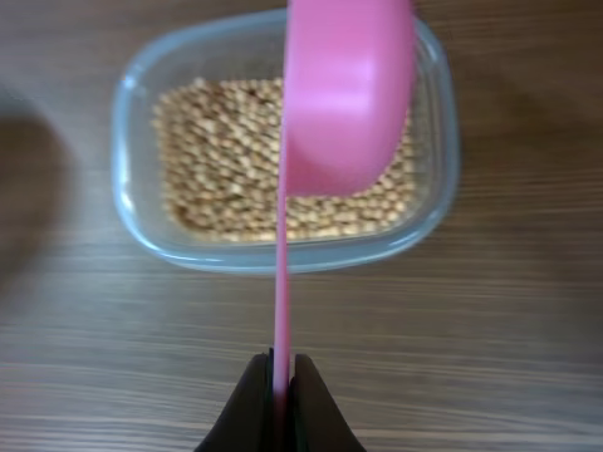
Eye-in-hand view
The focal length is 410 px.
The distance of the spot at column 406, row 172 from the pink scoop at column 348, row 87 is about 11.6 centimeters.
Checking the spot at column 263, row 183 against the pink scoop at column 348, row 87, the one with less depth is the pink scoop at column 348, row 87.
The depth gap between the spot at column 381, row 86 and the farther spot at column 112, row 313 is 16.3 centimeters.
Relative to the camera, the spot at column 406, row 172 sits at a depth of 21.3 centimeters.
The 3D distance between the spot at column 381, row 86 and the spot at column 222, row 397 comes to 21.9 centimeters.
The distance between the lens and the spot at column 596, row 145 is 23.5 centimeters.
The distance from the camera to the spot at column 388, row 299 is 24.4 centimeters.
